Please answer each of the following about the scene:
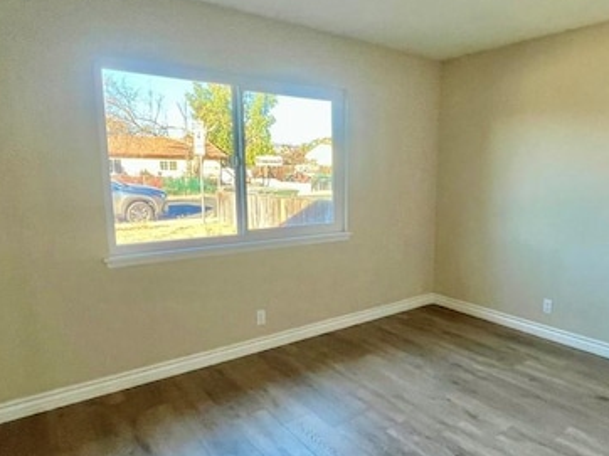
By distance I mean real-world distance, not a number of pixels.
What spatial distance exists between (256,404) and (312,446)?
1.80 ft

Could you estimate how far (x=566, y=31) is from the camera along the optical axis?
10.2ft

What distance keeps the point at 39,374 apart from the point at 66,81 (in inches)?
66.1

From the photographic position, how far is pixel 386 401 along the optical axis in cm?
254

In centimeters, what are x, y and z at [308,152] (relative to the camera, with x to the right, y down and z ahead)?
(7, -61, 357)

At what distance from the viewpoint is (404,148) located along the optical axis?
4.07m

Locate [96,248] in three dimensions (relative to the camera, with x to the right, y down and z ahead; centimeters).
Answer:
(-122, 13, 277)

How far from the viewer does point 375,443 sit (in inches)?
84.3

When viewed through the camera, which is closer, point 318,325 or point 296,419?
point 296,419

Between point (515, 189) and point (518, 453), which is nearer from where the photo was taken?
point (518, 453)

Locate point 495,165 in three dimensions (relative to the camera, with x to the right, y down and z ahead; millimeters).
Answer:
(1769, -563, 3736)

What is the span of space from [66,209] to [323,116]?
6.48 ft

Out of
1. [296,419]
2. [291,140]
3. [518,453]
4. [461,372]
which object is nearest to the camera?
[518,453]

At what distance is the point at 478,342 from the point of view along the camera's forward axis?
3.35 metres

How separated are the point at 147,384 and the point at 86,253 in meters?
0.94

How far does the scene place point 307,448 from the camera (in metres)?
2.15

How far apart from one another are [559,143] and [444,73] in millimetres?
1420

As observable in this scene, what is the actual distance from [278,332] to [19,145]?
6.82 ft

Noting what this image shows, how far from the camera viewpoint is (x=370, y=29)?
131 inches

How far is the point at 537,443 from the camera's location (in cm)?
203

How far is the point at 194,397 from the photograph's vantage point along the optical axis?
8.95 ft

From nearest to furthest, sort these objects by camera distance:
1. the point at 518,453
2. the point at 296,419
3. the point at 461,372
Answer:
the point at 518,453
the point at 296,419
the point at 461,372

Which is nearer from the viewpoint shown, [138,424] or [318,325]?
[138,424]
